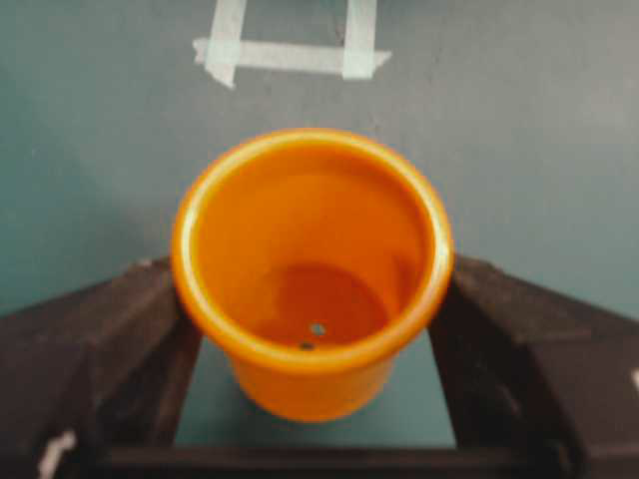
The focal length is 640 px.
The z-distance from the camera to the point at (x=508, y=132) is 23.9 cm.
Between the point at (x=504, y=298) and the point at (x=321, y=97), the one that lies farther from the camera is the point at (x=321, y=97).
The image puts the point at (x=52, y=294) at a depth of 21.5 cm.
Along the camera's viewing axis, the point at (x=238, y=82) is 24.6 cm out.
